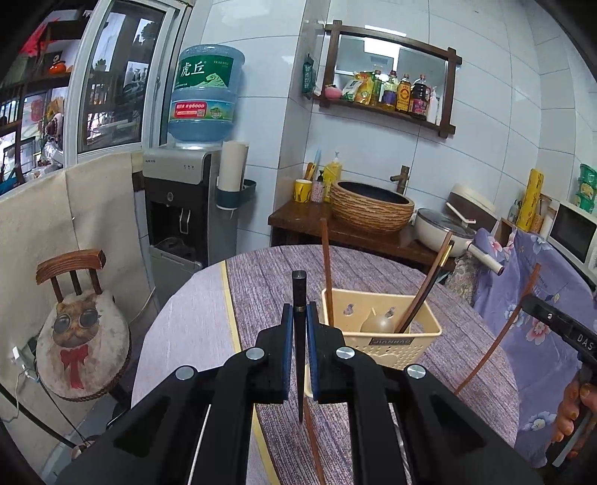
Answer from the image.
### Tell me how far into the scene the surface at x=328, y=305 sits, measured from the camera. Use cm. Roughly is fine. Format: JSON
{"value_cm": 25}

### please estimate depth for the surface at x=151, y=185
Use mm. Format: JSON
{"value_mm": 714}

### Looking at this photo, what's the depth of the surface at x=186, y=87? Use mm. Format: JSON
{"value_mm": 559}

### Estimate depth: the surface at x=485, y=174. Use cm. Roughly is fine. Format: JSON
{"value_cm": 94}

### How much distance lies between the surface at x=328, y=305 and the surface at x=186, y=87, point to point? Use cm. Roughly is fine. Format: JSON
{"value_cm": 81}

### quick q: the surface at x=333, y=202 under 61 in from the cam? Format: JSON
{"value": true}

